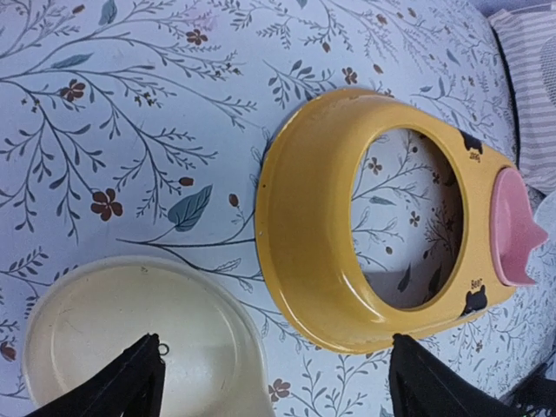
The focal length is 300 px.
the point at (423, 101) depth (from camera) ... 26.7 centimeters
the point at (90, 213) depth (from camera) ... 14.5 centimeters
the point at (308, 75) depth (from camera) ... 21.2 centimeters
the point at (286, 16) depth (from camera) ... 21.0 centimeters
the point at (317, 118) depth (from camera) ... 19.1 centimeters
the point at (229, 231) depth (from camera) ... 17.7 centimeters
the point at (308, 75) / the point at (229, 231) distance ... 13.2 centimeters
the point at (24, 234) depth ... 12.7 centimeters
